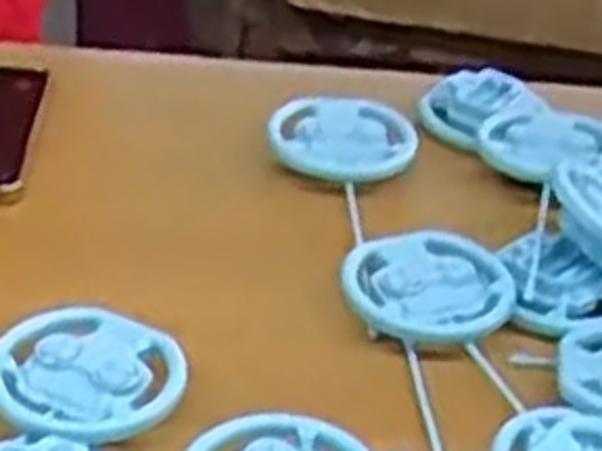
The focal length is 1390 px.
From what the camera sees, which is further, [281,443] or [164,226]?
[164,226]

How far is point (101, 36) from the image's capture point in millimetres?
2881

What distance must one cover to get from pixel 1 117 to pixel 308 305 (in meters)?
0.298

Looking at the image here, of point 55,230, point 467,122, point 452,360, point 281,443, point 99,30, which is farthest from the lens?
point 99,30

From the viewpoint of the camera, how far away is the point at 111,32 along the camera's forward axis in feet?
9.420

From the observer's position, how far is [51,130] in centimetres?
102.7

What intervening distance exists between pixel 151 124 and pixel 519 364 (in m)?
0.358

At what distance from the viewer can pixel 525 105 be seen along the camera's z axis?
1081 mm

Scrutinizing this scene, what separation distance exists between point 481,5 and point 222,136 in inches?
25.52

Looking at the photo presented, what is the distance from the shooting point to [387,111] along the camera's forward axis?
107.7 cm

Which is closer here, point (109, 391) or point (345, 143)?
point (109, 391)

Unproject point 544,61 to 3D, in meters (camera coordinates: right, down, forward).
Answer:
(0.287, -0.193, 1.637)

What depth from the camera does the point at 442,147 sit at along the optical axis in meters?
1.058

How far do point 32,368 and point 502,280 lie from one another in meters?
0.298

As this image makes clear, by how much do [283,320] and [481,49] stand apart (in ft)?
2.725

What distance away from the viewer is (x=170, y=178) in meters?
0.987

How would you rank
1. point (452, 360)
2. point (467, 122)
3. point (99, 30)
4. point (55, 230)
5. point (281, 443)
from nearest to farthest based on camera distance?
point (281, 443) → point (452, 360) → point (55, 230) → point (467, 122) → point (99, 30)

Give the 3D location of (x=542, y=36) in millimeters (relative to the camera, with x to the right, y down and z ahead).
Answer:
(279, -218, 1603)

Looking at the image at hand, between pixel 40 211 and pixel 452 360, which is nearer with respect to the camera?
pixel 452 360

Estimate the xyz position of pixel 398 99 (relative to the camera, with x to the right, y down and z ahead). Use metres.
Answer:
(0.078, -0.102, 1.120)

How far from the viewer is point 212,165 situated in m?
1.004

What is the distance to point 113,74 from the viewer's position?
1105 millimetres

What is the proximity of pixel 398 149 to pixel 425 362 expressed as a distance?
0.229 m
